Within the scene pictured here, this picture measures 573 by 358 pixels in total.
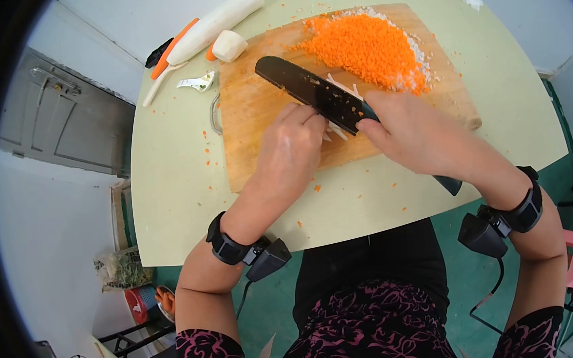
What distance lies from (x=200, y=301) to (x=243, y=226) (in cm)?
12.3

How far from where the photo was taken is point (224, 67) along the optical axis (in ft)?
1.08

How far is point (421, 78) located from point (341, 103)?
0.468ft

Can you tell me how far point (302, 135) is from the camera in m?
0.18

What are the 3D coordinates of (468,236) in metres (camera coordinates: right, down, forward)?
(0.161, 0.051, 0.127)

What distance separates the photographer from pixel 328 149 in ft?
0.83

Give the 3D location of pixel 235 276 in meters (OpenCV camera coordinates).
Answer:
(-0.070, 0.126, 0.248)

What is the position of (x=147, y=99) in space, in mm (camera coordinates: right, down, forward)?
(-343, -192, 398)

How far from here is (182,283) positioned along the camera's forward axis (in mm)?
245

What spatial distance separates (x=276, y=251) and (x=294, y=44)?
31.3 cm

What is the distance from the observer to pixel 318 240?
26.0 cm

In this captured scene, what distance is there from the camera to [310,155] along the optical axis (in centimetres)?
19.3

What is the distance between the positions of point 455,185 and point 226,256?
0.26 m

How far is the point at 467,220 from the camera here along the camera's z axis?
0.451ft

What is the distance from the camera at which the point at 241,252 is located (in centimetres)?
22.9

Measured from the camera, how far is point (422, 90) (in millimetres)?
222

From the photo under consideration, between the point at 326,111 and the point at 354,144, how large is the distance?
2.07 inches
